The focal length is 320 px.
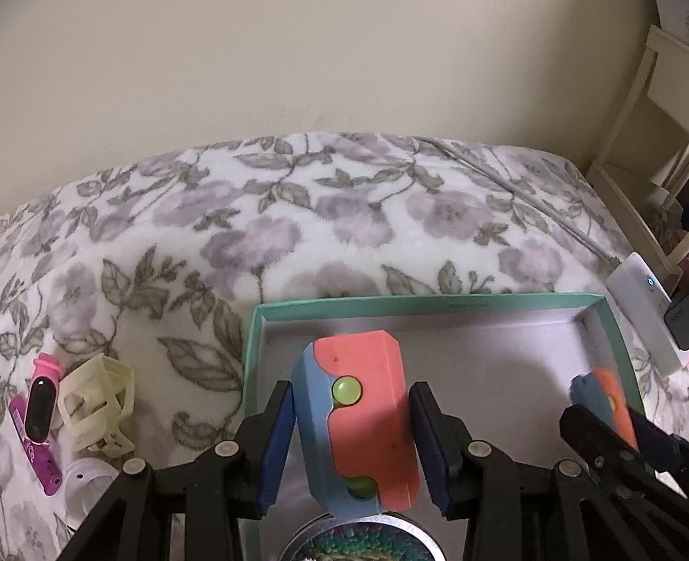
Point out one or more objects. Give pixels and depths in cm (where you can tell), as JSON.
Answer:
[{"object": "green box", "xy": [454, 302], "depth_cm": 16.5}, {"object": "pink watch", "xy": [38, 406]}, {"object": "cream plastic clip", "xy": [99, 398], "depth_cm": 12.1}, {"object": "flowery blanket", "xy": [274, 223], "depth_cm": 22.6}]

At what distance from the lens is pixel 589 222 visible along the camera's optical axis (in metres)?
0.27

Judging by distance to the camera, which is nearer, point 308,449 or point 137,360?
point 308,449

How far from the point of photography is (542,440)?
14.0cm

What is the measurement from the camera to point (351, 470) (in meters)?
0.09

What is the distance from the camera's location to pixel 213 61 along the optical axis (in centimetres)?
24.4

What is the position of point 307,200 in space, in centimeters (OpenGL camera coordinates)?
(-2.9, 6.3, -24.3)

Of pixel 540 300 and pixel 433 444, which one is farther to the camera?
pixel 540 300

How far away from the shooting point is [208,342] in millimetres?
170

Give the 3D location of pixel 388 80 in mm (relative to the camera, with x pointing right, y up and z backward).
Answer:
(46, 216, -288)

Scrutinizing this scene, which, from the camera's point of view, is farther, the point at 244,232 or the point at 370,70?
the point at 370,70

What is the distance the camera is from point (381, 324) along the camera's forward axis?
0.563 feet

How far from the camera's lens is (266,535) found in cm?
11.1

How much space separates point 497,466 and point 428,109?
1.166 ft

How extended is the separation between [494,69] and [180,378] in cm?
42.1

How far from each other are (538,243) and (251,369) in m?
0.24

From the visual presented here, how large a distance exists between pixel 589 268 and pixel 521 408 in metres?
0.17

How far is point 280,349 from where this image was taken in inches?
6.57
